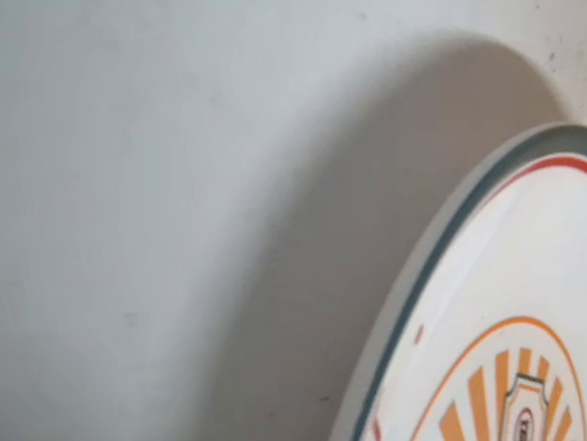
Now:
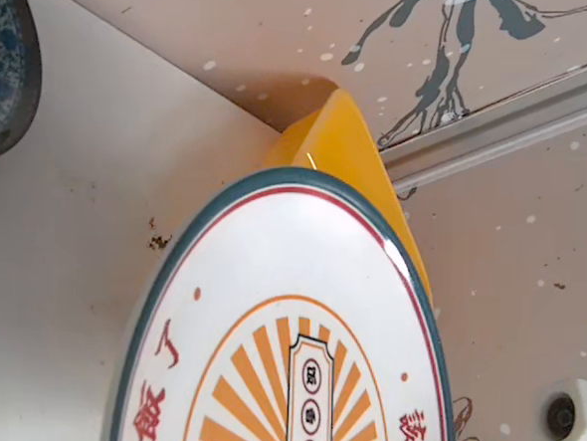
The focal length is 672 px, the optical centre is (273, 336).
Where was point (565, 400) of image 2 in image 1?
moved
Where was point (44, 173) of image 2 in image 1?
out of view
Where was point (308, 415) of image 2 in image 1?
moved
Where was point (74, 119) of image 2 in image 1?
out of view
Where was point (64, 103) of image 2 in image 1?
out of view
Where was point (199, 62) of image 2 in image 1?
out of view
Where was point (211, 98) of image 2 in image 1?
out of view
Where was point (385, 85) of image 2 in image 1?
out of view
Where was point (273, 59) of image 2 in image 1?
out of view
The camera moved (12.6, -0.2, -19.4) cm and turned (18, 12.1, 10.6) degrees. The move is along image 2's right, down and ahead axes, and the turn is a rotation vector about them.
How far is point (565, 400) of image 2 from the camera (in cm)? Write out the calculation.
Same point in image 1: it moved, so can't triangulate
Estimated depth ~ 31.0 cm
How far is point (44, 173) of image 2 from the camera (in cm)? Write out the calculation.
Same point in image 1: out of view, so can't triangulate
Estimated depth ~ 36.7 cm
